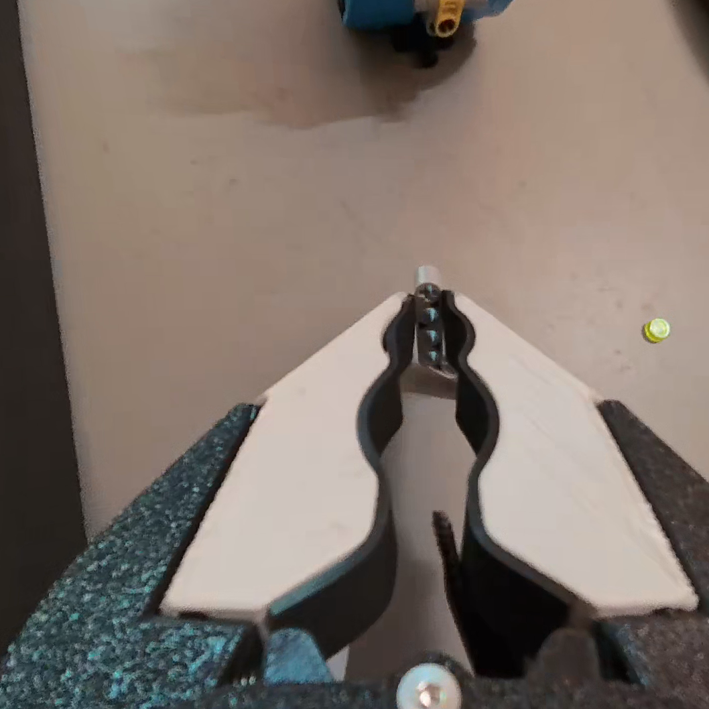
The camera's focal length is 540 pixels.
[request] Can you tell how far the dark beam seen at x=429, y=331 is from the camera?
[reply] Around 14.7 centimetres.
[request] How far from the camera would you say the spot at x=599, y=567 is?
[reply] Around 6.3 centimetres.
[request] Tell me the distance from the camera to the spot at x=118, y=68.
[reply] Around 19.9 centimetres.
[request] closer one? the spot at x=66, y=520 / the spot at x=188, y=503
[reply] The spot at x=188, y=503.
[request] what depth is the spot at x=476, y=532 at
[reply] Around 7.0 centimetres.
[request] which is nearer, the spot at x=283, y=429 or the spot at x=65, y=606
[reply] The spot at x=65, y=606.
